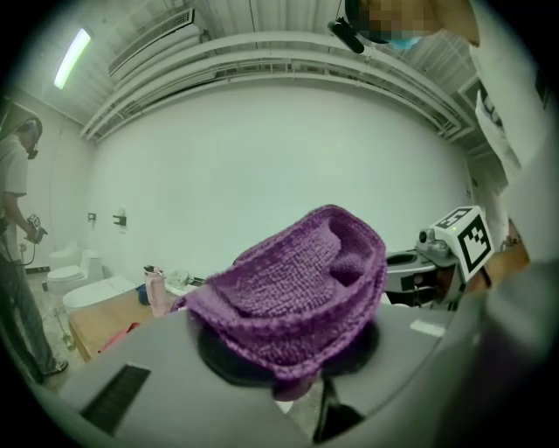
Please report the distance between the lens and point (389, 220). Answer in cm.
85.2 centimetres.
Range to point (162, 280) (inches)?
18.6 inches.
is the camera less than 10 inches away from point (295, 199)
No.
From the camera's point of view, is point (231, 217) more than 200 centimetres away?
No.
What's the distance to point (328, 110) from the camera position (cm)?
91.1 centimetres.
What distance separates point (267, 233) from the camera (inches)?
34.7 inches.
